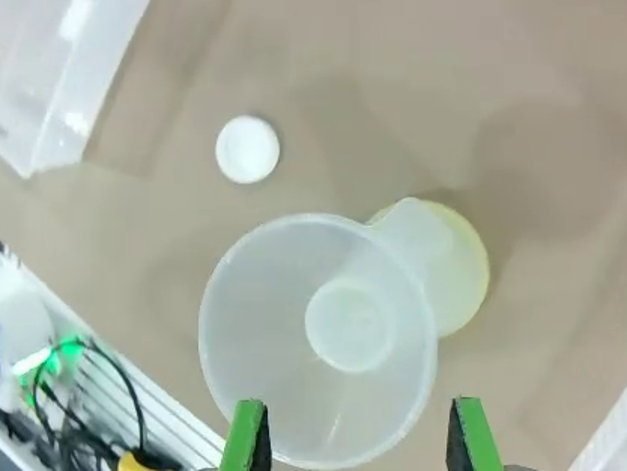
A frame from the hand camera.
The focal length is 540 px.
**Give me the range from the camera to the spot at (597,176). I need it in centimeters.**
34.8cm

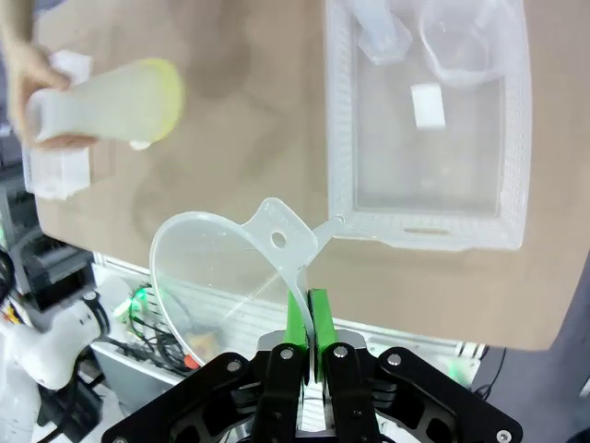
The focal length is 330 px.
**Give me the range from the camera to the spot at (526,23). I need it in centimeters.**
28.0cm

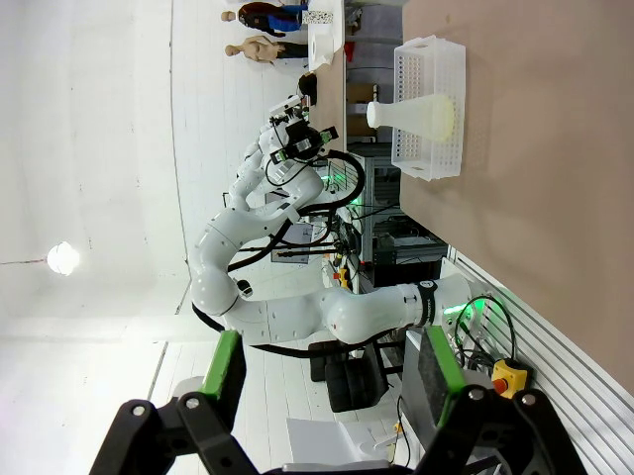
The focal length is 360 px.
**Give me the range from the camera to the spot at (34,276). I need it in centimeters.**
391.3cm

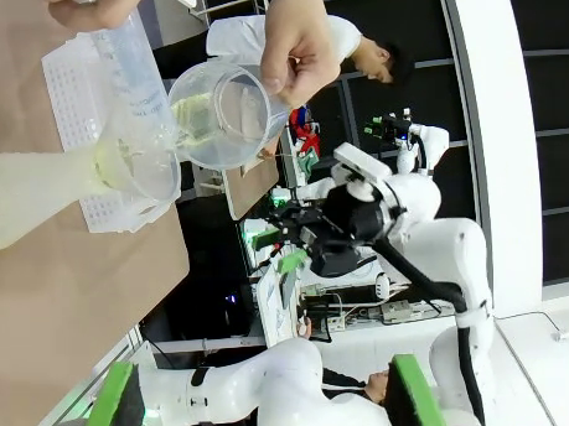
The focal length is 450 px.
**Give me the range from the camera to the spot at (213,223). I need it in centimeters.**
201.0cm

